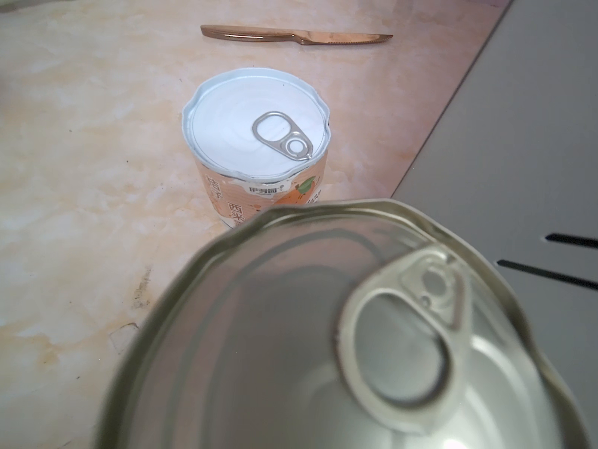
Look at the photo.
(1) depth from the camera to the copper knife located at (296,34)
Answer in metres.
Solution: approximately 0.270 metres
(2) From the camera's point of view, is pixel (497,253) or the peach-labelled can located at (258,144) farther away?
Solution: the peach-labelled can located at (258,144)
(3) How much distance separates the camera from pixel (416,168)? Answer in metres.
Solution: approximately 0.091 metres
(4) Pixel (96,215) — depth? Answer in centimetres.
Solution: approximately 17.0 centimetres
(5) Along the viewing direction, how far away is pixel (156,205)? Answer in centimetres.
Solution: approximately 17.5 centimetres
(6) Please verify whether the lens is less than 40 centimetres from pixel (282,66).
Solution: yes
